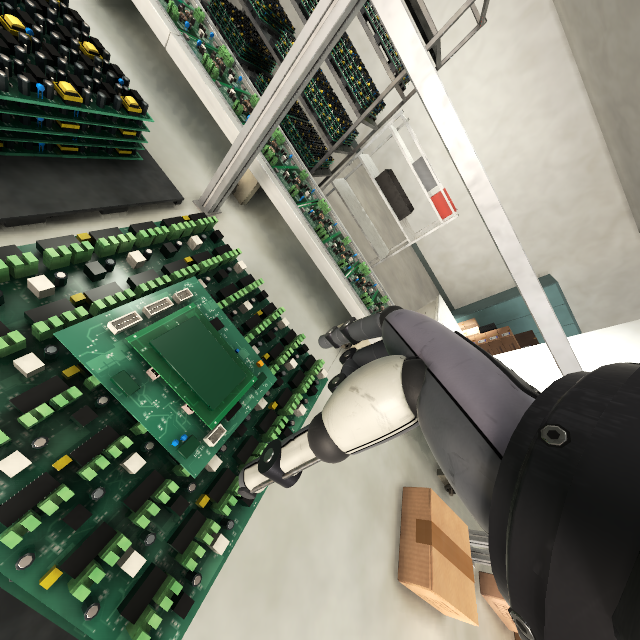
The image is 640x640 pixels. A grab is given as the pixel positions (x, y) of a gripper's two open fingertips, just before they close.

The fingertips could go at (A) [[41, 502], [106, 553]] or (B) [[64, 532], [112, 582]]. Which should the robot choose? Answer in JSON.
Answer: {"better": "B", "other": "finger_hits_object"}

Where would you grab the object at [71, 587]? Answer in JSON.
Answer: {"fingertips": [[56, 531], [121, 579]]}

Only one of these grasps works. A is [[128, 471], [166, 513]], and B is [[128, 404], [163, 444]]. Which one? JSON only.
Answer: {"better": "A", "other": "misses"}

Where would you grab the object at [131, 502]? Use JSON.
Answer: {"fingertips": [[123, 478], [167, 512]]}

